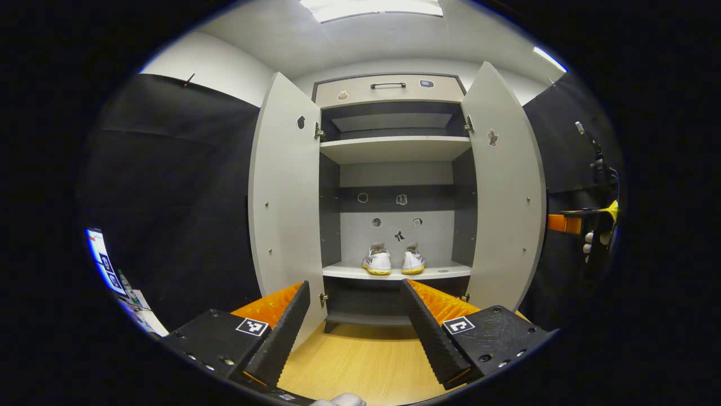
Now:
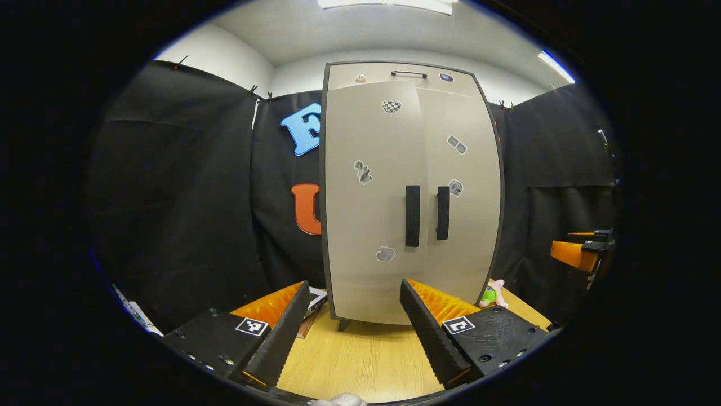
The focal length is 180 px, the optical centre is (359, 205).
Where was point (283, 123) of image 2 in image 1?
hidden
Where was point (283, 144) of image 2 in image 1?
hidden
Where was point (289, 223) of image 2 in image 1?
hidden
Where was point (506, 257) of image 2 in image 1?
hidden
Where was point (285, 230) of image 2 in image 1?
hidden
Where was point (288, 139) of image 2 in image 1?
hidden
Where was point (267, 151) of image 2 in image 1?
hidden
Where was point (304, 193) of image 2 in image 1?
hidden
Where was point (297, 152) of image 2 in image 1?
hidden
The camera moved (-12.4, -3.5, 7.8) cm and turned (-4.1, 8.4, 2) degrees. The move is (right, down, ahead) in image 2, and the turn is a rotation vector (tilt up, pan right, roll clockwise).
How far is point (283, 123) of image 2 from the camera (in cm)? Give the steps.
Same point in image 1: hidden, so can't triangulate
Depth by eye: about 83.1 cm
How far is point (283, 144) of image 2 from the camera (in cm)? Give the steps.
Same point in image 1: hidden, so can't triangulate
Depth by eye: about 83.7 cm
